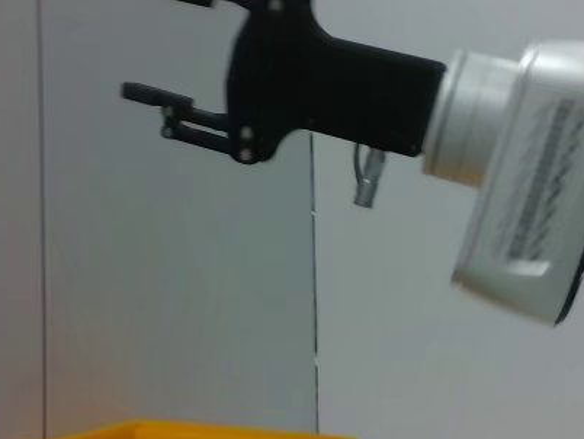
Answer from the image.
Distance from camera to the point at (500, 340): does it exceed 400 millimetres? yep
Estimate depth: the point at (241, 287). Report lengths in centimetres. Close to 80.9 centimetres.
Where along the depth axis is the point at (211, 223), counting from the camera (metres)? Looks like 0.769 metres.
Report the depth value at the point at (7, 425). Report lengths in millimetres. Its depth is about 554 millimetres.
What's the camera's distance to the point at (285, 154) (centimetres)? I'd say 89.1 centimetres.
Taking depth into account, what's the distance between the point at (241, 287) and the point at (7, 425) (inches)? I get 11.7 inches.
